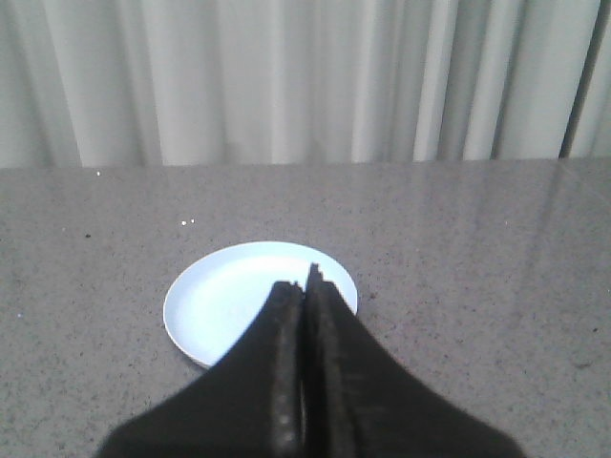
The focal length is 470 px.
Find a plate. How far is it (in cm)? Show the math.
Position in the image: (213, 301)
Endpoints: (165, 326), (338, 262)
Size in the image = √((338 − 165)² + (326 − 262)²) = 184 px
Real size ≈ 18.3 cm
Depth = focal length × real size / size in the image = 470 × 18.3 / 184 = 46.7 cm
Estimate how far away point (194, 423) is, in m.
0.060
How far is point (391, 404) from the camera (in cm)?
6.7
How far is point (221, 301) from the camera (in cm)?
47.6
